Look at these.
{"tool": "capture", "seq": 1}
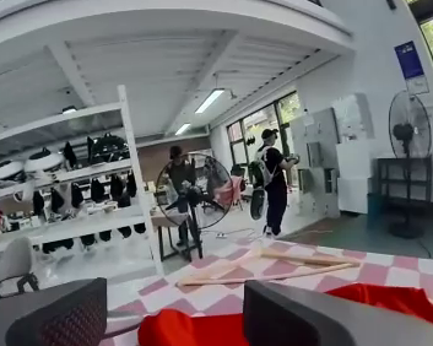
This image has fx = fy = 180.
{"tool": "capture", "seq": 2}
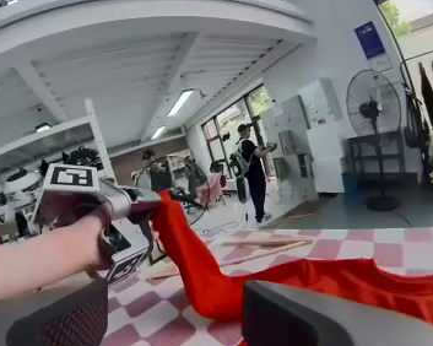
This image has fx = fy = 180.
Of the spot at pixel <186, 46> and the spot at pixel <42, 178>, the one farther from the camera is the spot at pixel <186, 46>.
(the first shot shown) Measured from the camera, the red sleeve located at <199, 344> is 23 centimeters away.
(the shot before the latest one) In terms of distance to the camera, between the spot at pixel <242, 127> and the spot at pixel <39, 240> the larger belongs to the spot at pixel <242, 127>.
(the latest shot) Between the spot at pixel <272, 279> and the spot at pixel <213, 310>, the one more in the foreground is the spot at pixel <213, 310>.
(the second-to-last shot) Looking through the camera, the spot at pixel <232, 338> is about 24 centimeters away.
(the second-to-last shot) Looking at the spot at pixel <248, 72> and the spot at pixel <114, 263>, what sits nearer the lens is the spot at pixel <114, 263>.
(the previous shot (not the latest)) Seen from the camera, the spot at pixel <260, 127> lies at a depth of 516 centimeters.
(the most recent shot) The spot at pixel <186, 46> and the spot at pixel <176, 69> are 52 centimeters apart.
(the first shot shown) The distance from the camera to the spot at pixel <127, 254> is 138 centimeters.
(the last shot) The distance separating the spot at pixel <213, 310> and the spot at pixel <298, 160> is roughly 324 centimeters.
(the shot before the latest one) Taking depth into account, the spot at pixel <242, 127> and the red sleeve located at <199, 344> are 535 centimeters apart.
